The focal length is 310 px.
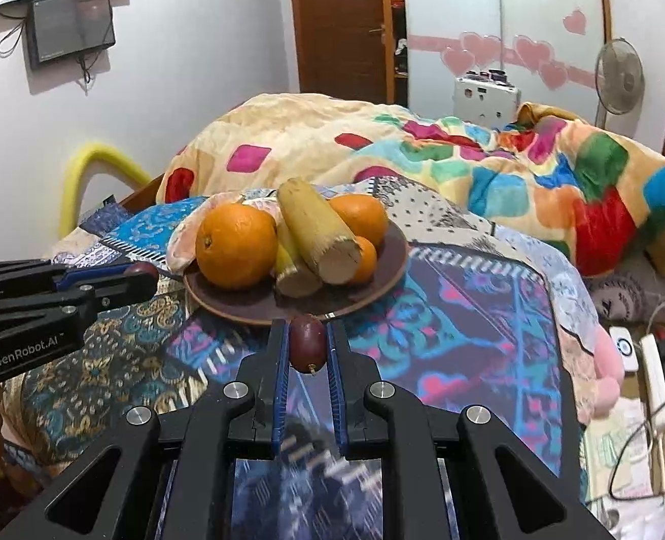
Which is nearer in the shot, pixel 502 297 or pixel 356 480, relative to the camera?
pixel 356 480

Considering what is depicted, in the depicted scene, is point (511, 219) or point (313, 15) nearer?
point (511, 219)

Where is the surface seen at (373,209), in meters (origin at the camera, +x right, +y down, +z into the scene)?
(0.034, -0.050, 0.256)

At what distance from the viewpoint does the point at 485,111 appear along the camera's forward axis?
1.35 metres

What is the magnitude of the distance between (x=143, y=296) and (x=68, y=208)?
1.22 m

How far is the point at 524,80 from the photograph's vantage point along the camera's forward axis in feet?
4.61

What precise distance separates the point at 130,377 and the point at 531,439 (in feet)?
0.85

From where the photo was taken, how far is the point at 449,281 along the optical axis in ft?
0.83

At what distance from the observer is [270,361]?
93 mm

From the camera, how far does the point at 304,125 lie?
744 mm

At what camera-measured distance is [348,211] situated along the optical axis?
0.831 ft

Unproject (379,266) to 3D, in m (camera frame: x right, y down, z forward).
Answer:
(0.039, -0.003, 0.257)

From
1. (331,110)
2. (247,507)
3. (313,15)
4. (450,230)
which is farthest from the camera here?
(313,15)

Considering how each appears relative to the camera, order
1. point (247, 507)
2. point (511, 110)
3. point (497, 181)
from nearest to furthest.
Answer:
point (247, 507)
point (497, 181)
point (511, 110)

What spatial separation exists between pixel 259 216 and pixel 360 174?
0.988 ft

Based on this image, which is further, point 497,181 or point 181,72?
point 181,72

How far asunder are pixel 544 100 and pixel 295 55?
6.710 ft

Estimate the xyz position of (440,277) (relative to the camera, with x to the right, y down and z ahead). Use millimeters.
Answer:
(93, 7, 260)

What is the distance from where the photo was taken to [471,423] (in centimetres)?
6.6

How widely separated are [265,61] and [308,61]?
45.6 cm

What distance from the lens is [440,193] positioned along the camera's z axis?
1.620 feet

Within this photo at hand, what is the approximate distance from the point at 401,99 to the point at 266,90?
1086mm

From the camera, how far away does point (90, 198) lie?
101.8 cm
